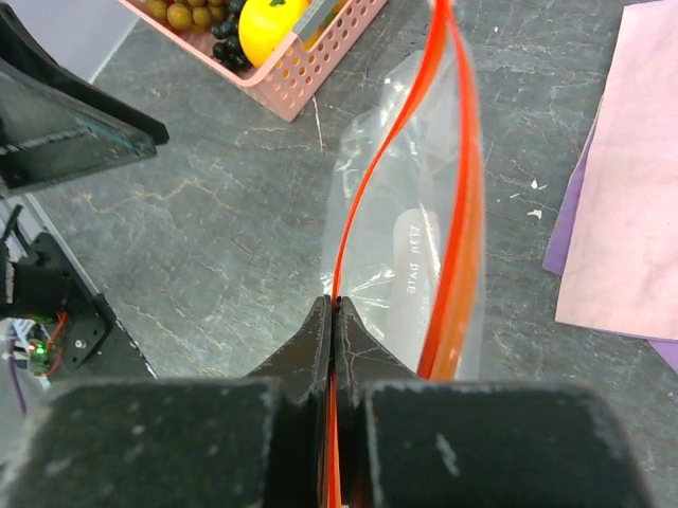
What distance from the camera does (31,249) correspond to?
542 mm

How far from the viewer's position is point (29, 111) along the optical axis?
217 mm

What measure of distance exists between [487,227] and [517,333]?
8.8cm

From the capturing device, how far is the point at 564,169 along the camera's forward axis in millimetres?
328

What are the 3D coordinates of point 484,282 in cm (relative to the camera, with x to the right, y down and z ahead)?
(11.7, 2.1, 33.1)

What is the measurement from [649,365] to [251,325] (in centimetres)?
32.1

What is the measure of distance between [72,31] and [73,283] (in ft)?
1.276

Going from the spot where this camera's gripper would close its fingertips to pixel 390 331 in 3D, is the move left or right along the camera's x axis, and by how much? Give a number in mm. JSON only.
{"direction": "right", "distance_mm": 45}

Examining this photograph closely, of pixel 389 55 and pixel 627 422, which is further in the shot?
pixel 389 55

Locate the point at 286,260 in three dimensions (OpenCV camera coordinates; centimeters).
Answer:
(-5.1, 0.5, 40.3)

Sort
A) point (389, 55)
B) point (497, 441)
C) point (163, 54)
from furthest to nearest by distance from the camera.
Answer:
point (163, 54) > point (389, 55) > point (497, 441)

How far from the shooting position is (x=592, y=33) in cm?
34.4

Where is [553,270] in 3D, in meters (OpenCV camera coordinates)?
(0.163, 0.011, 0.312)

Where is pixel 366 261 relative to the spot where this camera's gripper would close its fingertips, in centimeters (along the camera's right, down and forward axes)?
(2.6, -1.1, 22.0)

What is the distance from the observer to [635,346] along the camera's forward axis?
28.4 centimetres

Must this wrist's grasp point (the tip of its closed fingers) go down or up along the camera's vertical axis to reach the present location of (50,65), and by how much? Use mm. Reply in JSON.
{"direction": "up", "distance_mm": 135}

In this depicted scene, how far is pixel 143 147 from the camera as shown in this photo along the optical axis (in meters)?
0.239

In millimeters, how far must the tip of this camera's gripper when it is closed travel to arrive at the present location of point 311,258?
245

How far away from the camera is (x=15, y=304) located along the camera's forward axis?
436mm

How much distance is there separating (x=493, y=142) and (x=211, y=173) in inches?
11.75

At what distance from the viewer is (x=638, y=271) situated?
28.8 centimetres

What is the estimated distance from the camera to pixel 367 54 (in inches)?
16.73

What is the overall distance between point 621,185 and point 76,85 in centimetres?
38.3

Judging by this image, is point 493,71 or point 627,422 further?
point 493,71

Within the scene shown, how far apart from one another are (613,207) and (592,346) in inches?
4.07

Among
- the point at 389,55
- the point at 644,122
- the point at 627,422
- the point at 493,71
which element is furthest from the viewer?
the point at 389,55

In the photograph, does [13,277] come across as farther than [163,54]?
No
